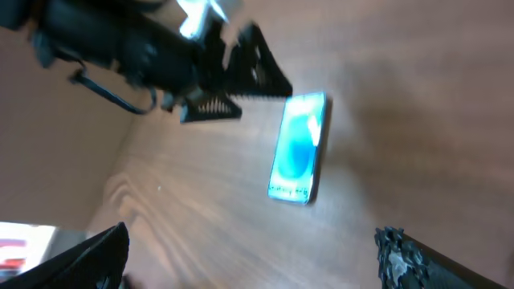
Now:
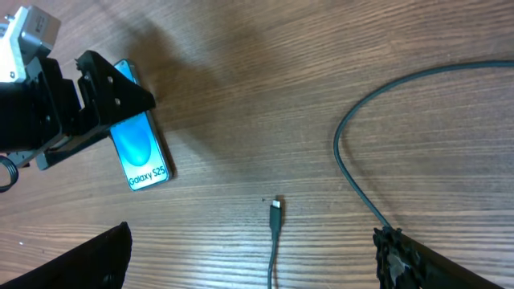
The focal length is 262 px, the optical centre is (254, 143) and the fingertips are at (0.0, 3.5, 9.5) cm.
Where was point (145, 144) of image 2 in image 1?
[303, 163]
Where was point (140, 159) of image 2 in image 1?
[290, 172]
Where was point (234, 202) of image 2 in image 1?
[357, 257]
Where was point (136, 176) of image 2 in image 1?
[278, 184]
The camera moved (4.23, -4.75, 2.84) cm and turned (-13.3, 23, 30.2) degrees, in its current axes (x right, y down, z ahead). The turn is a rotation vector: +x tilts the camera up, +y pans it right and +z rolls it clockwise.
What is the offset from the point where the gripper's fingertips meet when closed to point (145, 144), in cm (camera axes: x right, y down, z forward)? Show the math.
Match in image 1: (303, 163)
Lens distortion: small
With the camera's turn undone = (303, 163) rotated by (13.3, -23, -30.2) degrees = (188, 104)
Parallax in x = 188 - 145 = 43 px
Pixels from centre = 188 - 254 = -66 px
Depth = (focal length × move right - pixels from centre × move ahead) / parallax = (262 × 4.23 - (-66) × 2.84) / 43 = (1108.26 - (-187.44)) / 43 = 1295.7 / 43 = 30.1 cm
Right of the camera = (x - centre x) × depth / focal length = (145 - 254) × 30.1 / 262 = -12.5 cm
Down from the camera = (y - centre y) × depth / focal length = (144 - 143) × 30.1 / 262 = 0.1 cm
Offset = (right, down, depth) - fingertips = (-12.5, 0.1, 30.1) - (0.0, 3.5, 9.5) = (-12.5, -3.4, 20.6) cm
Between the fingers? no
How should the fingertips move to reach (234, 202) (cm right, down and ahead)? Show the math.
Match in image 1: (357, 257)
Lens distortion: small
With the camera's turn undone = (357, 257) rotated by (13.3, -23, -30.2) degrees = (271, 153)
Parallax in y = 153 - 202 = -49 px
Pixels from centre = 153 - 143 = 10 px
Depth = (focal length × move down - pixels from centre × move ahead) / parallax = (262 × (-4.75) - 10 × 2.84) / (-49) = (-1244.5 - 28.4) / (-49) = -1272.9 / (-49) = 26.0 cm
Right of the camera = (x - centre x) × depth / focal length = (234 - 254) × 26.0 / 262 = -2.0 cm
Down from the camera = (y - centre y) × depth / focal length = (202 - 143) × 26.0 / 262 = 5.9 cm
Offset = (right, down, depth) - fingertips = (-2.0, 5.9, 26.0) - (0.0, 3.5, 9.5) = (-2.0, 2.4, 16.5) cm
Between the fingers? no
